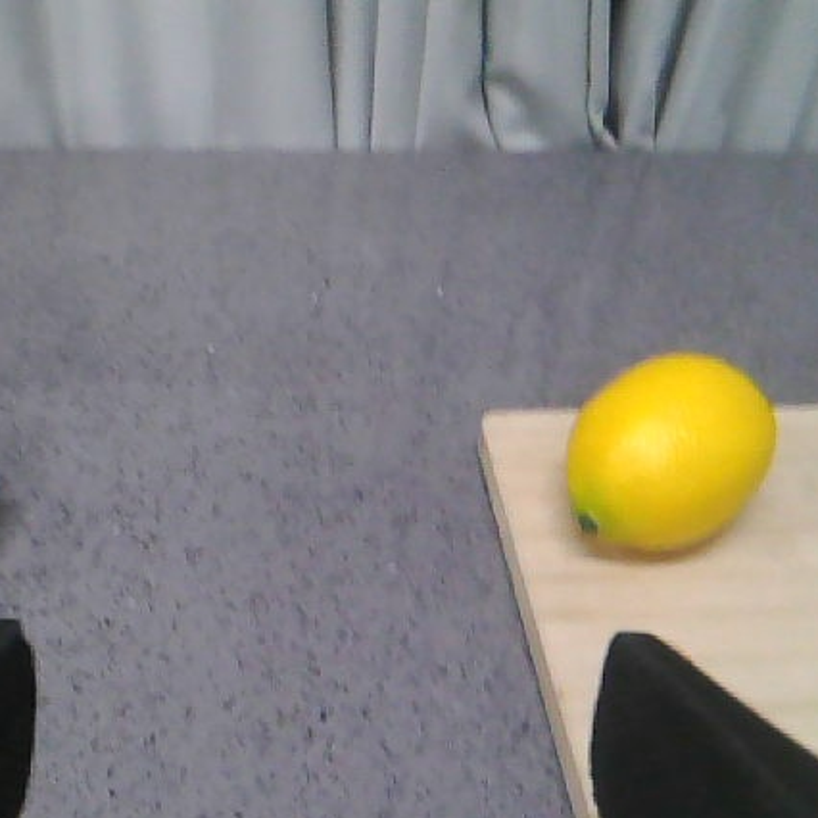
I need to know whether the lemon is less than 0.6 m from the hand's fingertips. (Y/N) Y
